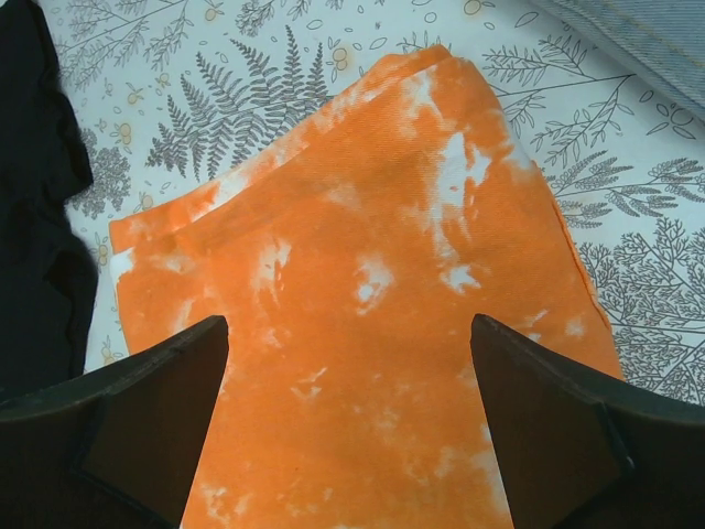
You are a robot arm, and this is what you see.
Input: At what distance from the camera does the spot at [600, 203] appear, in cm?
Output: Approximately 20.9 cm
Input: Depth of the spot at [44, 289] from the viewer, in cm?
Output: Approximately 36.1 cm
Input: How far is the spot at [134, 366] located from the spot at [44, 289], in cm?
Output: Approximately 33.8 cm
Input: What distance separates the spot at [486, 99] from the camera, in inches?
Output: Approximately 7.3 in
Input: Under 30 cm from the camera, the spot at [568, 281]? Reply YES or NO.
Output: YES
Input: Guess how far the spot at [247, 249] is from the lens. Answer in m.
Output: Approximately 0.249 m
